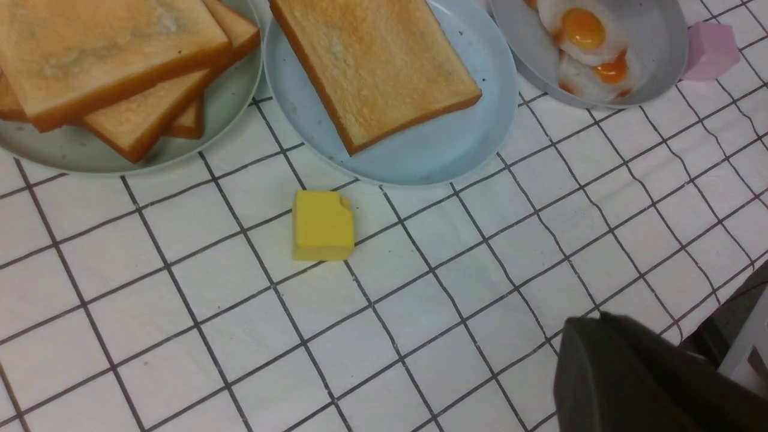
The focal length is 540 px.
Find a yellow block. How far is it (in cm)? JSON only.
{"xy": [321, 224], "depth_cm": 32.0}
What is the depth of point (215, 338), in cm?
31.7
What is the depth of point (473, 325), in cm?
35.9
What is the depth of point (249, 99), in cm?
34.8
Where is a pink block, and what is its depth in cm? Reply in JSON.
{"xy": [711, 51], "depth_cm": 45.2}
